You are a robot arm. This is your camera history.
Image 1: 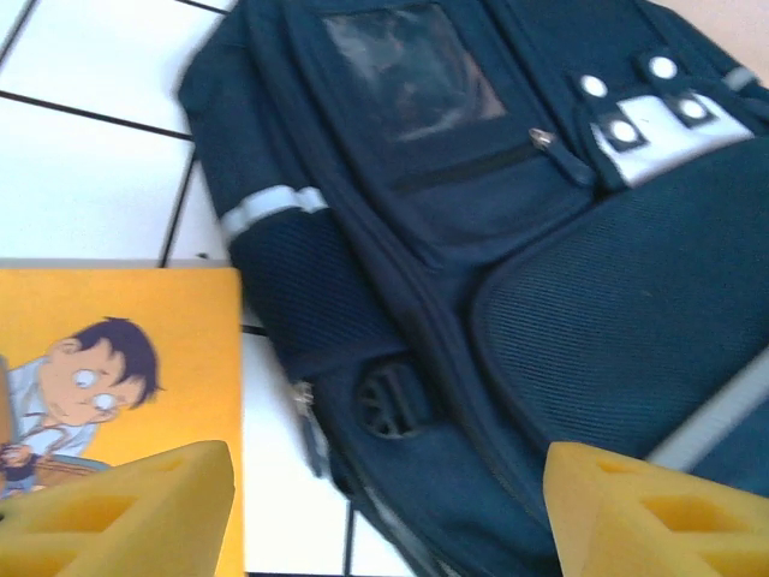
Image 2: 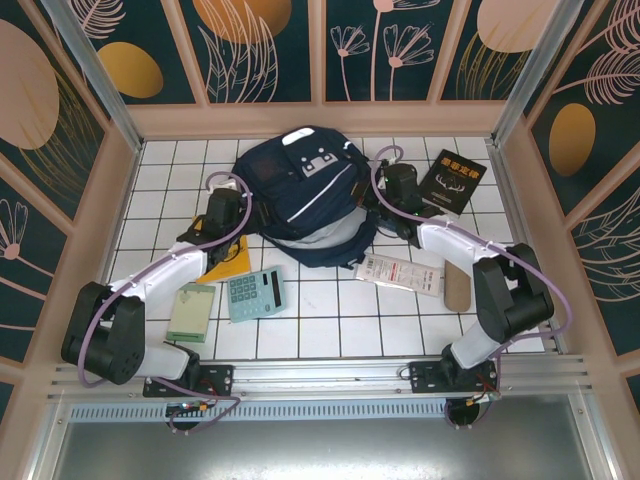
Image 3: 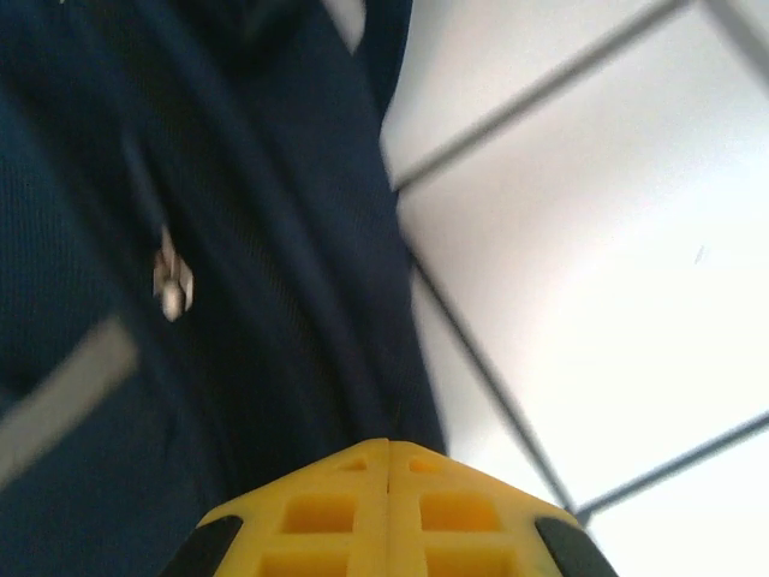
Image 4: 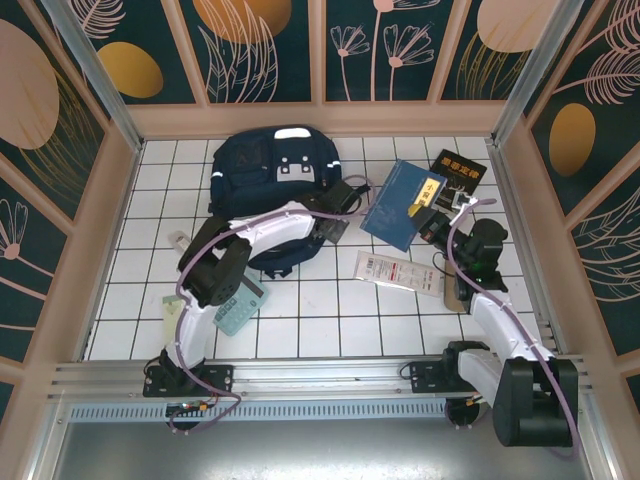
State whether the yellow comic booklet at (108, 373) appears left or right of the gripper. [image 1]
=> Looks like left.
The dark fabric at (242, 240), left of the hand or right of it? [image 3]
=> Pretty sure it's left.
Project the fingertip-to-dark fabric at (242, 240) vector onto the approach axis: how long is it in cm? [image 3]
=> Close to 3.1 centimeters.
